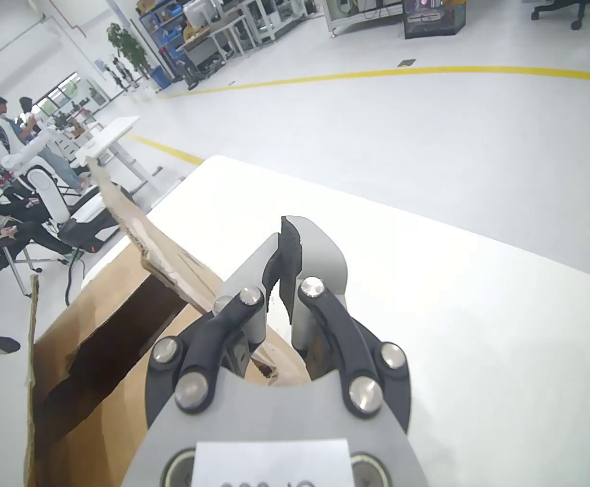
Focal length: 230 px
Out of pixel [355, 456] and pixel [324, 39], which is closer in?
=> Pixel [355, 456]
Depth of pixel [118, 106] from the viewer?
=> 4.567 m
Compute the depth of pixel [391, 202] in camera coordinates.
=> 1.130 m
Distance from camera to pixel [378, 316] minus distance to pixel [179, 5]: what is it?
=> -3.495 m
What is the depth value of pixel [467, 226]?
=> 0.935 m
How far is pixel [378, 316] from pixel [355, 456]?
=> 0.268 m
